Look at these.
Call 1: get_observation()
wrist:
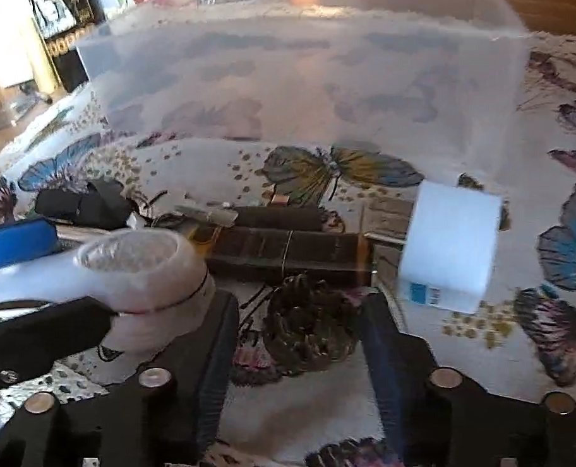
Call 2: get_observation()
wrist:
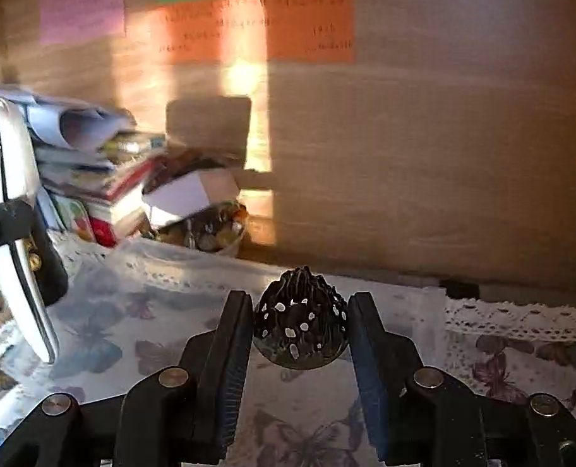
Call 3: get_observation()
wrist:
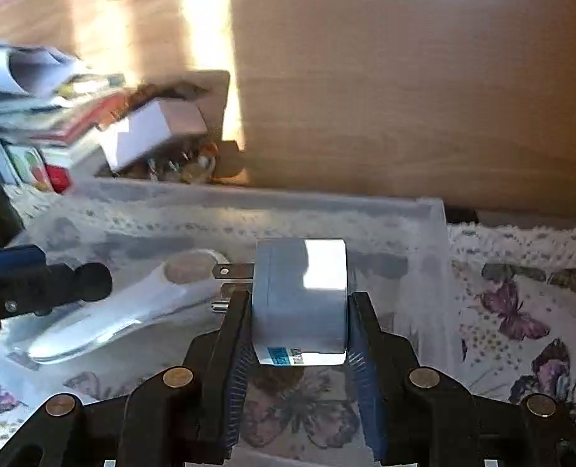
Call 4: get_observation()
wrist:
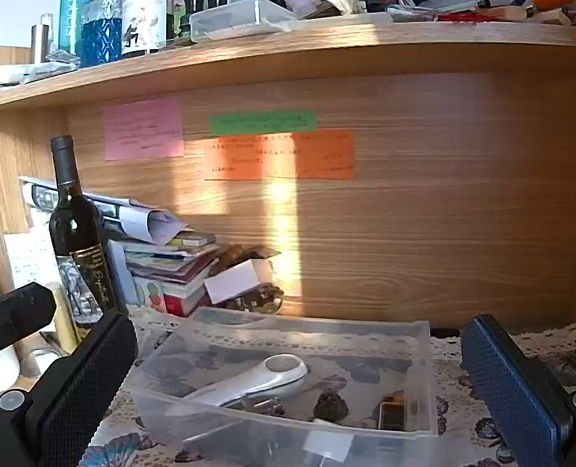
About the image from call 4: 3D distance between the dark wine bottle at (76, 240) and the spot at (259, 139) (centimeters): 25.8
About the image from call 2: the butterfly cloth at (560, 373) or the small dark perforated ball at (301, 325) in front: small dark perforated ball
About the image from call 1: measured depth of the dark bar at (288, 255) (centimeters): 14.3
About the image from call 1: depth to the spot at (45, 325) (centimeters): 9.4
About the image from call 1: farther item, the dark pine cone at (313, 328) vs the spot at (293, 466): dark pine cone at (313, 328)
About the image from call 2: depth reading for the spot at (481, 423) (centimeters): 6.2
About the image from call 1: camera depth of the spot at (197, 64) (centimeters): 18.4
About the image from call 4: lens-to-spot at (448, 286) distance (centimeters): 48.0
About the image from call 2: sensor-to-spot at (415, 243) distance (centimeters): 37.7
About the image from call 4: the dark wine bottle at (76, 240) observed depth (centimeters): 38.9
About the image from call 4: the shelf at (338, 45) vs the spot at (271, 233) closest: shelf at (338, 45)
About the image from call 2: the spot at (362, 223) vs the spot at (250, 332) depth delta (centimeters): 26.9
